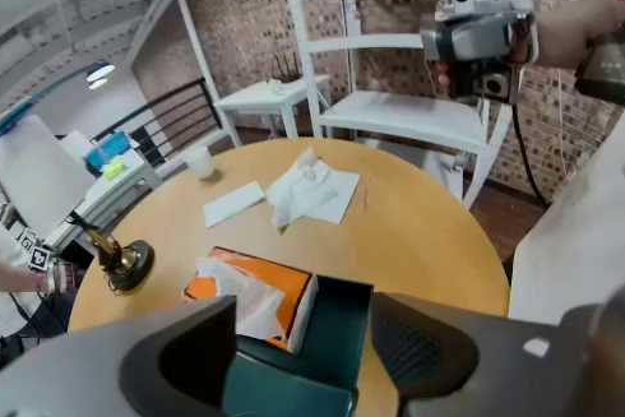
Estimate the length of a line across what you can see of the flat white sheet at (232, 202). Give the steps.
Real span ~ 15.4 cm
Opposite edges: (204, 217), (261, 189)
Span in pixels = sqrt((261 - 204)**2 + (217 - 189)**2) = 64 px
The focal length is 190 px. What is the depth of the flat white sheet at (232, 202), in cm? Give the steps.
Distance from the camera = focal length * real span / span in pixels = 190 * 15.4 / 64 = 45.7 cm
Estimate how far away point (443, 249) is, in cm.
26.1
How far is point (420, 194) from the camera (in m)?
0.350
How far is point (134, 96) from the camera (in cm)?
339.0
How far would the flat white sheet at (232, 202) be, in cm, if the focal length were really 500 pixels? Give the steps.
Distance from the camera = focal length * real span / span in pixels = 500 * 15.4 / 64 = 120.3 cm
